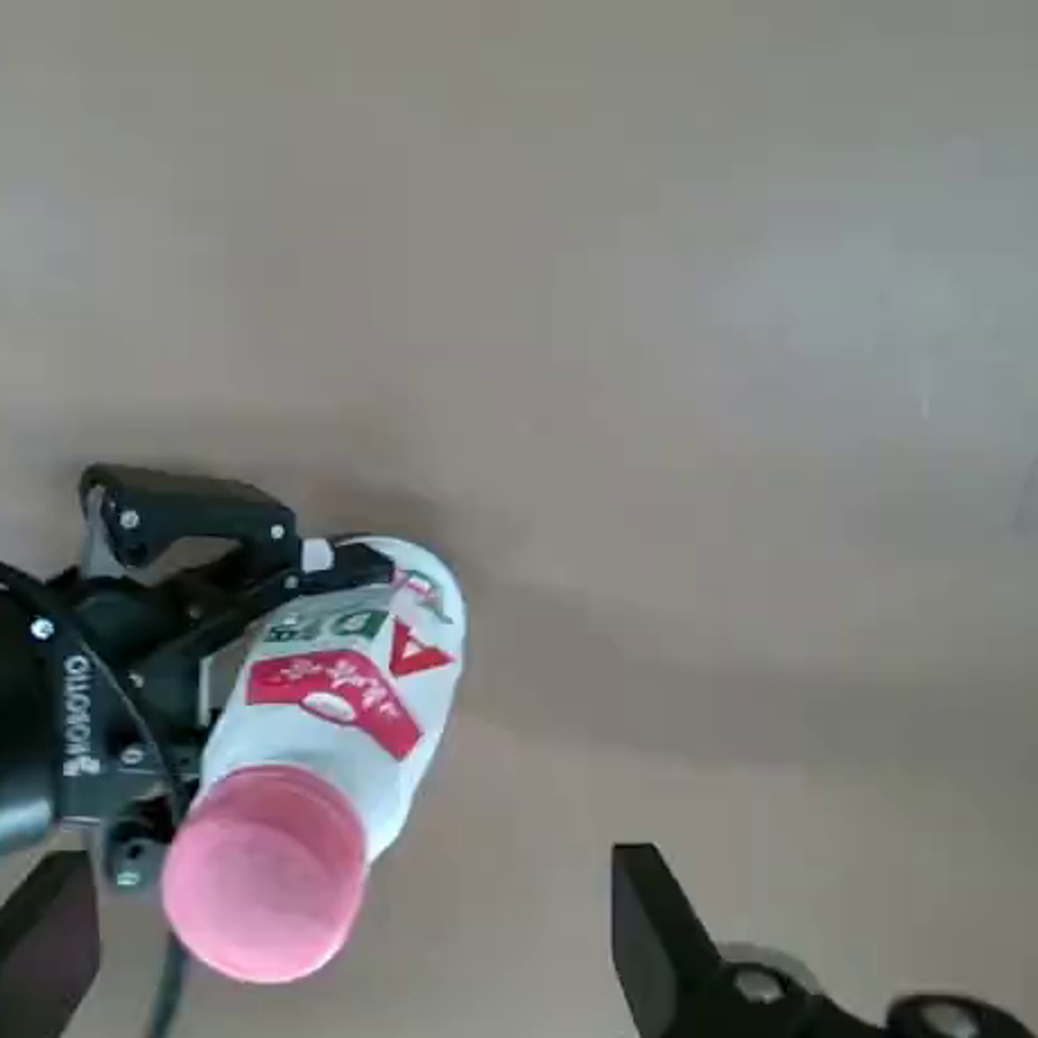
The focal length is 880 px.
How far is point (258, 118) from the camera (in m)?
0.332
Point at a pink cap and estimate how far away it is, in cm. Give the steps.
Location: (263, 880)
Opposite edges: (219, 970), (316, 776)
Apparent size = √((316 - 219)² + (970 - 776)²) = 217 px
Physical size ≈ 4.3 cm
Distance = focal length × physical size / apparent size = 880 × 4.3 / 217 = 17.4 cm
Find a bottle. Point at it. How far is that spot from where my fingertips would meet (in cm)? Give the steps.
Where the fingertips would meet: at (362, 853), depth ≈ 15.6 cm
Bottle: at (324, 740), depth ≈ 20.1 cm
Ahead = object depth - fingertip depth = 20.1 - 15.6 = 4.5 cm
Right of the fingertips ≈ -1.1 cm
Down from the fingertips ≈ -1.0 cm
Distance = √(ahead² + right² + down²) = √(4.5² + (-1.1)² + (-1.0)²) = 4.7 cm
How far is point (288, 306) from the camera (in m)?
0.344
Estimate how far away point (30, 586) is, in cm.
23.4
